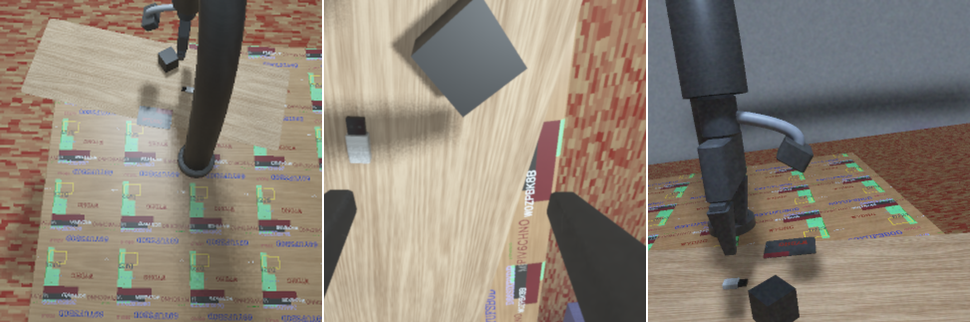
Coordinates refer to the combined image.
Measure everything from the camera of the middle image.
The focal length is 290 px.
The block sits 7.6 cm from the gripper's fingertips.
Measured along the approach axis, the fingertips are short of the plug by 9.5 cm.
To line up with the plug, the gripper must shift left.
